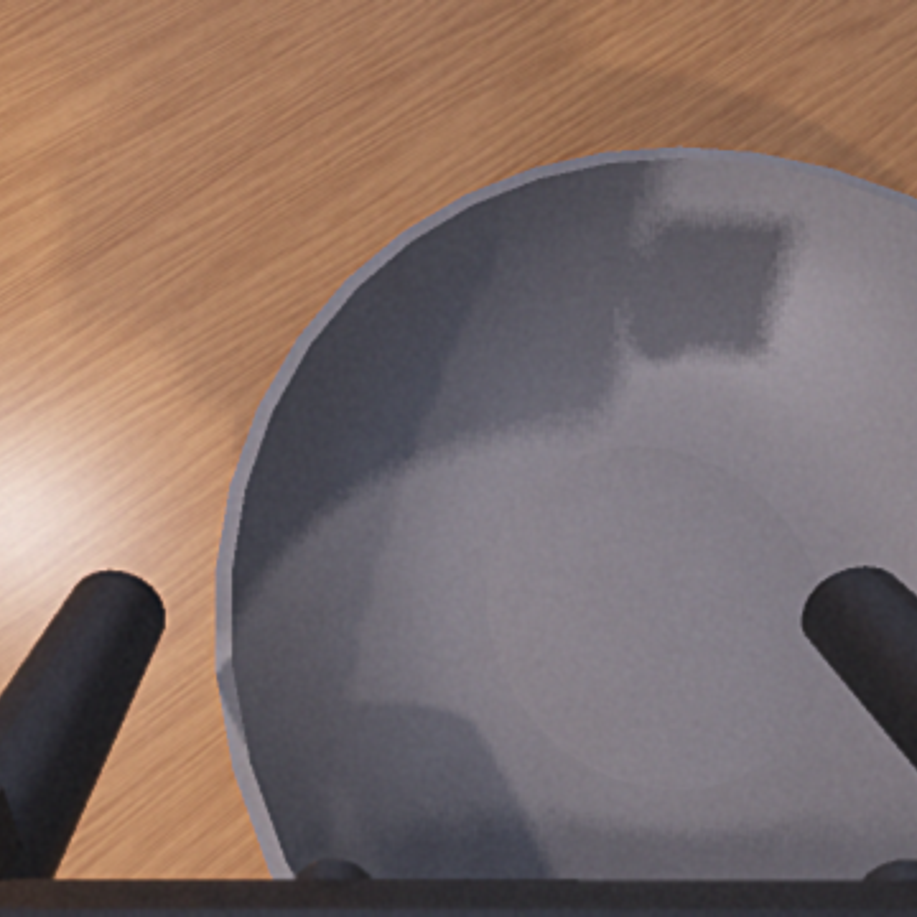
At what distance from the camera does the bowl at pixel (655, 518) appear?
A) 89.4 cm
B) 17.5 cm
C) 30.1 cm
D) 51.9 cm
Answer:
B)
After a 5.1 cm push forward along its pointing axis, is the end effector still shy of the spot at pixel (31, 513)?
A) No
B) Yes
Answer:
B)
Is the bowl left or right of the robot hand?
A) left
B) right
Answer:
B)
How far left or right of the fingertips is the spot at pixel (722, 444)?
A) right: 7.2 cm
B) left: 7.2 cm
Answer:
A)
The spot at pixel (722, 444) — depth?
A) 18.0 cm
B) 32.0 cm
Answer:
A)
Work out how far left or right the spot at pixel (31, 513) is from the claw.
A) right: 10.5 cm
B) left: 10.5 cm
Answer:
B)
